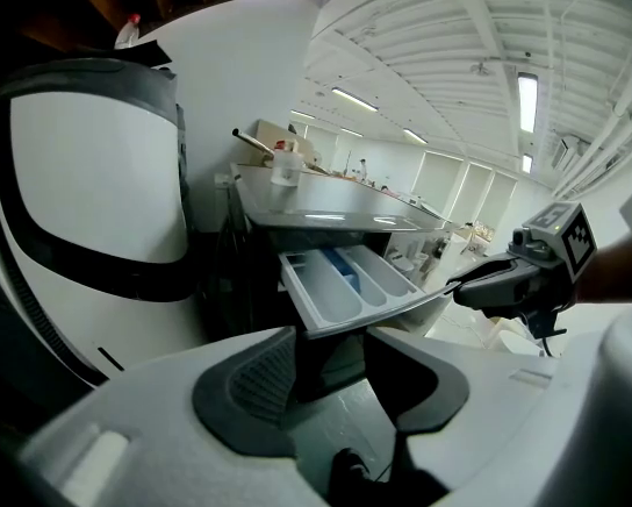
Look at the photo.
**At what distance from the camera does the point at (205, 118) appear in millimetres?**
993

**How far off is the point at (489, 285) from whoever took this picture in millimetres?**
130

**How far back from the lens is the point at (291, 137) in millimetres?**
1358

**Looking at this photo, would you say the point at (214, 122) is nearer to the camera than the point at (399, 104)?**
yes

